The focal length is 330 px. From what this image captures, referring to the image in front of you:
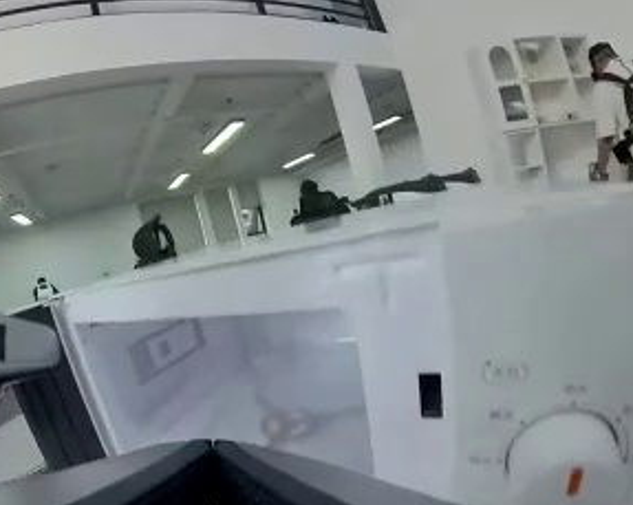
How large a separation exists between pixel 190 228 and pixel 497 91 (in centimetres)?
406.7

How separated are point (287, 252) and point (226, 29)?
2796mm

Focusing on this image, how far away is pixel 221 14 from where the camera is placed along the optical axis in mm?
2235

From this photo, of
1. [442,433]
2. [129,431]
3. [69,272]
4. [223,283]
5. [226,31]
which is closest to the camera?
[442,433]

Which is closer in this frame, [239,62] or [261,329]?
[261,329]

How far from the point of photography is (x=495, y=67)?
2325mm

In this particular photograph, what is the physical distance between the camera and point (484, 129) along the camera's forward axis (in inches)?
100.65

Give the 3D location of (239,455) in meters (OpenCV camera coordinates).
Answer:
(-0.020, 0.060, 0.086)

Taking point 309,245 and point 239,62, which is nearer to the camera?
point 309,245

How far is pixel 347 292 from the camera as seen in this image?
0.146 metres

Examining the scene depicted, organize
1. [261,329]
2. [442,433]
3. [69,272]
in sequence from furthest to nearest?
1. [69,272]
2. [261,329]
3. [442,433]

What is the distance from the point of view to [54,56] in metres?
1.568

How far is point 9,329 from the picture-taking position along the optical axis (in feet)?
0.367

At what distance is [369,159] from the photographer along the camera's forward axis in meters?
3.047

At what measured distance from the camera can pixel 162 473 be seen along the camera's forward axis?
0.224 feet

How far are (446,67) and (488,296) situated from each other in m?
3.238

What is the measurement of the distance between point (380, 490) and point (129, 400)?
1.147 feet

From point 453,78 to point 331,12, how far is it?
4.433 feet

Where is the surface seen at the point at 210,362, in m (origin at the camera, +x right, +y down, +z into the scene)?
(-0.153, 0.165, 0.458)

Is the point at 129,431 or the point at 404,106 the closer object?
the point at 129,431

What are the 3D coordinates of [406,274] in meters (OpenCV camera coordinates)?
(0.036, 0.008, 0.135)

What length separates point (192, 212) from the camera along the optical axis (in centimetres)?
473.5
